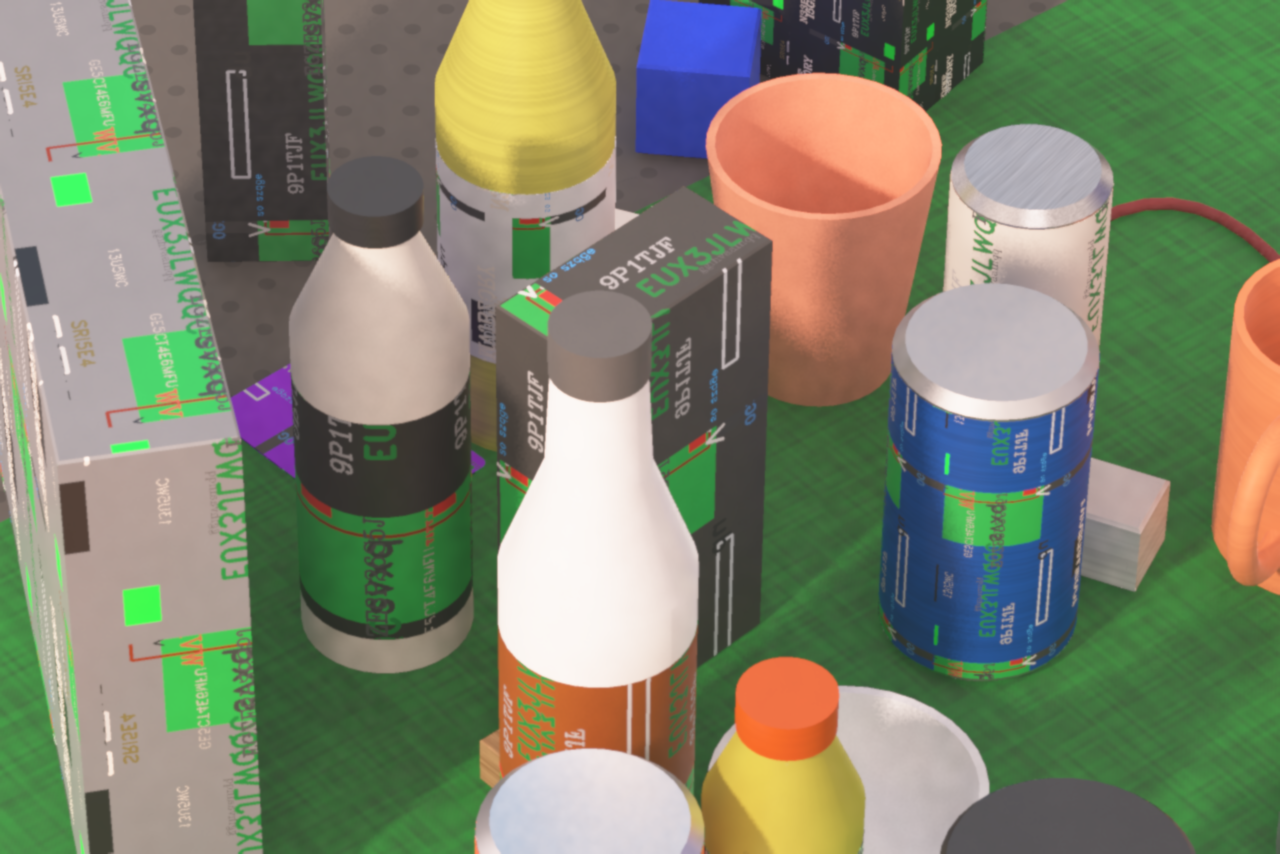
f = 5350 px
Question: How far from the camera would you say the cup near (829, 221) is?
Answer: 5.9 feet.

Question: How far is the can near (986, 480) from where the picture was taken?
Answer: 5.6 feet.

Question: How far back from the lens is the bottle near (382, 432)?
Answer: 5.5 feet.

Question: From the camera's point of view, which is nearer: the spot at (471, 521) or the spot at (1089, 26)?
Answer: The spot at (471, 521).

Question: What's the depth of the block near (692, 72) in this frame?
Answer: 6.4 feet.

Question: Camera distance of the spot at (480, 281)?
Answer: 5.9 feet.

